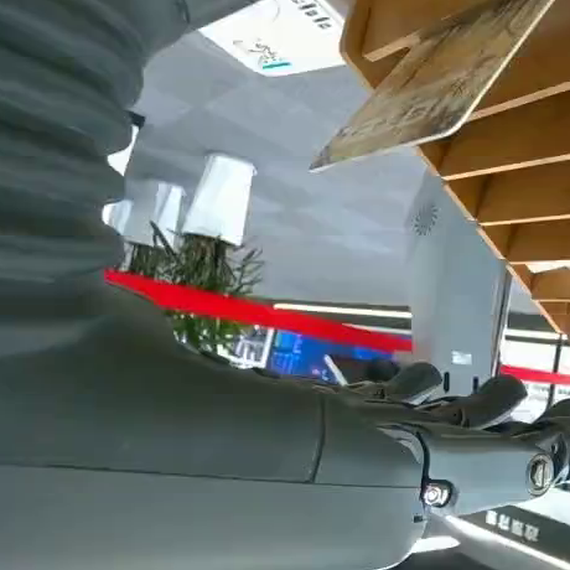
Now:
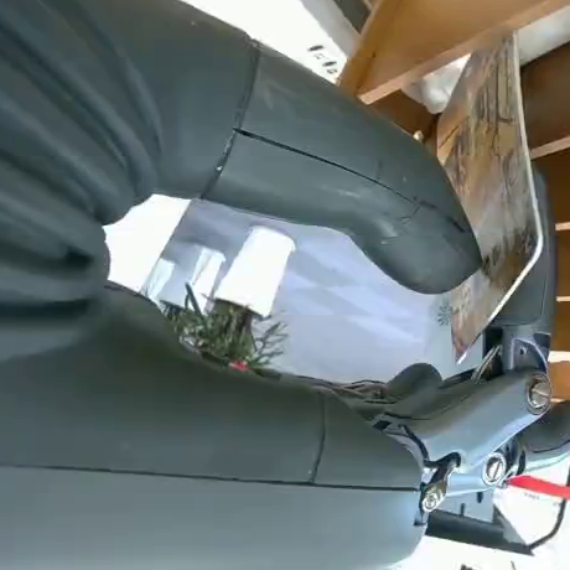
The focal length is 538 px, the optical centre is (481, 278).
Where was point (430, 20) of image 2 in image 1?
out of view
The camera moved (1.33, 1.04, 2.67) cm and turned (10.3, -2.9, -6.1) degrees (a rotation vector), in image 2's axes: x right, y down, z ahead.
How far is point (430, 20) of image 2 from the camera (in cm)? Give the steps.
Match in image 1: out of view, so can't triangulate
Depth: about 14.8 cm
